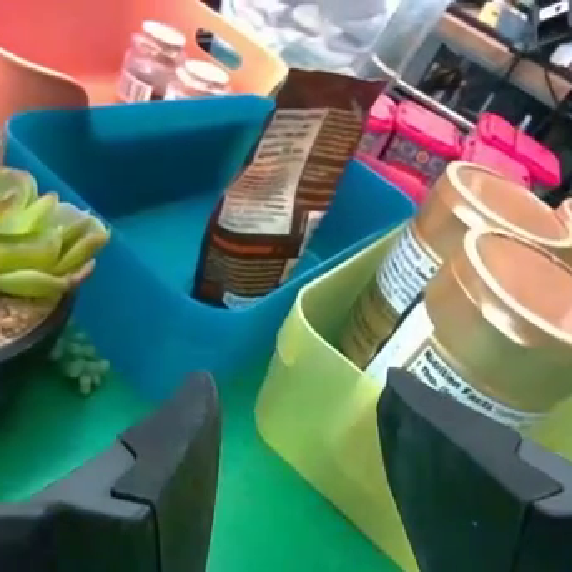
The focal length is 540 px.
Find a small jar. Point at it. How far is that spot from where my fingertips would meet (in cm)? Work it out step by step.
Where the fingertips would meet: pixel (297, 400), depth ~ 11.0 cm
Small jar: pixel (155, 50), depth ~ 36.0 cm
Ahead = object depth - fingertip depth = 36.0 - 11.0 = 25.0 cm
Right of the fingertips ~ -7.2 cm
Down from the fingertips ~ -19.1 cm
Straight-line distance = sqrt(ahead**2 + right**2 + down**2) = sqrt(25.0**2 + (-7.2)**2 + (-19.1)**2) = 32.3 cm
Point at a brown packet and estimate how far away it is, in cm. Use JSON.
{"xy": [273, 205], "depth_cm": 22.6}
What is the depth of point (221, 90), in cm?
36.8
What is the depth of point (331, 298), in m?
0.232
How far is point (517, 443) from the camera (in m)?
0.072
